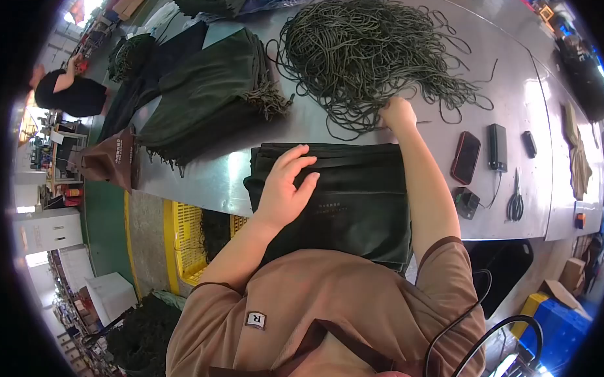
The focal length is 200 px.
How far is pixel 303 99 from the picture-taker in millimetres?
507

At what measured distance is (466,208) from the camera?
0.410 meters

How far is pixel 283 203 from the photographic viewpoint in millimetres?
324

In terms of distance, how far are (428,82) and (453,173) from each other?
0.908 feet

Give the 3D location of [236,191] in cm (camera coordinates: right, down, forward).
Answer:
(-18.8, 1.0, 55.2)

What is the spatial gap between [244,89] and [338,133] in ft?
0.860

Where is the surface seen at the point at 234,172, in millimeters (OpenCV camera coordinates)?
(-196, -45, 554)

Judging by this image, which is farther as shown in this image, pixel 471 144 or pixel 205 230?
pixel 205 230

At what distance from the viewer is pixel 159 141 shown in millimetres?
410

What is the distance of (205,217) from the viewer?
3.861ft

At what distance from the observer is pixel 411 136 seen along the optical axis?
0.343m

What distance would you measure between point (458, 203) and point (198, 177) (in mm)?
762

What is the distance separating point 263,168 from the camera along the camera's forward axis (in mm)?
425

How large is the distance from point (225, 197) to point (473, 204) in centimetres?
71.0

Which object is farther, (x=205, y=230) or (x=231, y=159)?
(x=205, y=230)

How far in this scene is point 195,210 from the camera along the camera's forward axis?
3.688 feet

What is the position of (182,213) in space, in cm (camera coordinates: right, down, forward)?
(-69.1, 14.7, 100.3)

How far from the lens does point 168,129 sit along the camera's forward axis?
401 millimetres

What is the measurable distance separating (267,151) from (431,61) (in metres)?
0.559

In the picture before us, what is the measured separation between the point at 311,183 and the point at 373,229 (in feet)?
0.702
